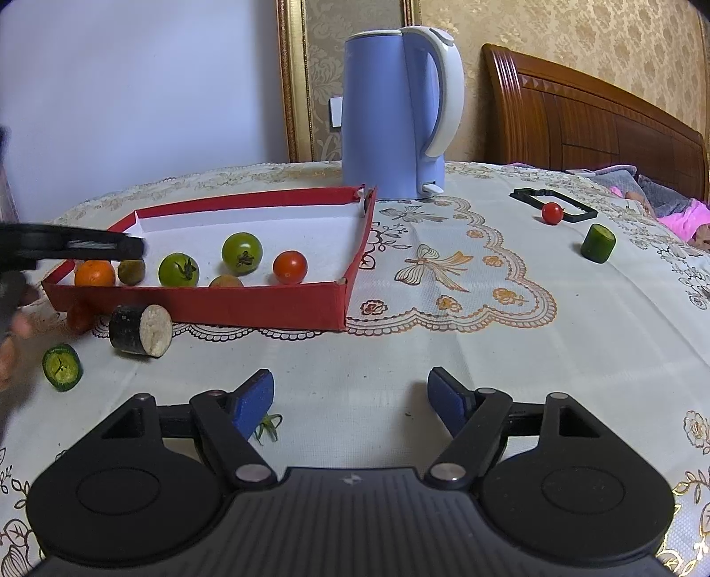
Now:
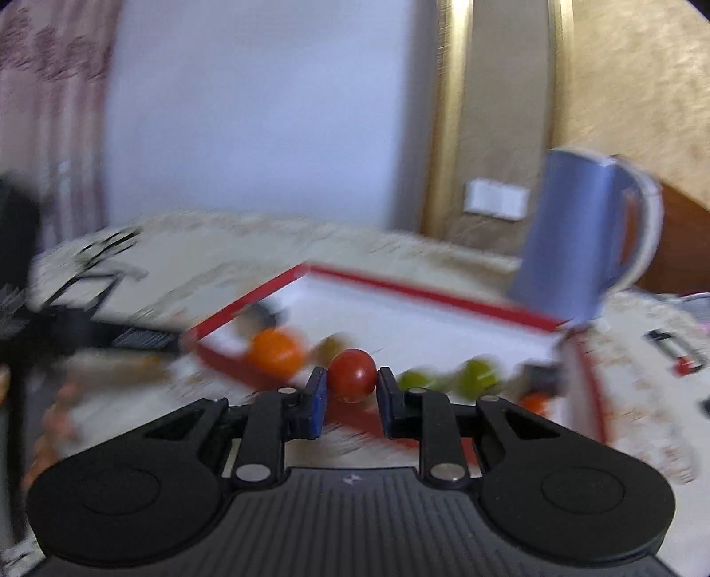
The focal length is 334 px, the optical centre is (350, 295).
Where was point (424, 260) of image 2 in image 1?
[267, 179]
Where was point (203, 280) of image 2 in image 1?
hidden
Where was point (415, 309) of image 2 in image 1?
[224, 216]
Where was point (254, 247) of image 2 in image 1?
[121, 213]
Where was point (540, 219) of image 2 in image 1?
[346, 106]
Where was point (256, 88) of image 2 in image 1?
[120, 76]
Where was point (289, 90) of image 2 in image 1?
[149, 68]
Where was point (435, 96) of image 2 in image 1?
[279, 33]
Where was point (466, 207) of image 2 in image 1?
[330, 127]
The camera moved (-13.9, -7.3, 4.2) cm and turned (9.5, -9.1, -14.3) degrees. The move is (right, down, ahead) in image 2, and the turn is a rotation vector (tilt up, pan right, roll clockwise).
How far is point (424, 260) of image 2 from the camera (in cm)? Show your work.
Same point in image 1: (267, 179)
Lens distortion: too large to triangulate
Depth by eye ≈ 56.3 cm
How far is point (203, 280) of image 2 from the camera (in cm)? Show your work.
Same point in image 1: hidden, so can't triangulate
Depth by eye ≈ 40.2 cm
